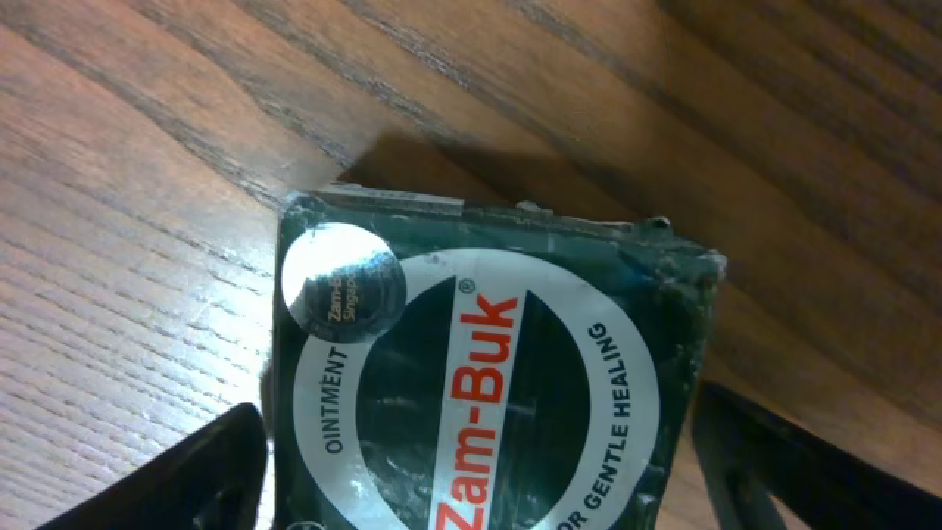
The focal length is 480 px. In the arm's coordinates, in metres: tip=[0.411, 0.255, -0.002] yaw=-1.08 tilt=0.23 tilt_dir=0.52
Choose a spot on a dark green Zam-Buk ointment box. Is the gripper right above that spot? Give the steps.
Dark green Zam-Buk ointment box: at (486, 367)
Spot straight below the gripper: (465, 438)
Gap right in the image ≈ 0.003 m
Gap up in the image ≈ 0.025 m
Image right, in the arm's axes = (cos(yaw), sin(yaw)) = (cos(-1.08), sin(-1.08)) = (0.471, -0.882)
Image up, in the arm's axes = (-sin(yaw), cos(yaw)) = (0.882, 0.471)
Move = gap right × image right + gap up × image up = 0.003 × (0.471, -0.882) + 0.025 × (0.882, 0.471) = (0.023, 0.009) m
Target = tip + move = (0.411, 0.255) + (0.023, 0.009) = (0.434, 0.264) m
Distance to move = √(0.023² + 0.009²) = 0.025 m
Lined up (within 0.02 m)? 0.025 ≥ 0.02, so no
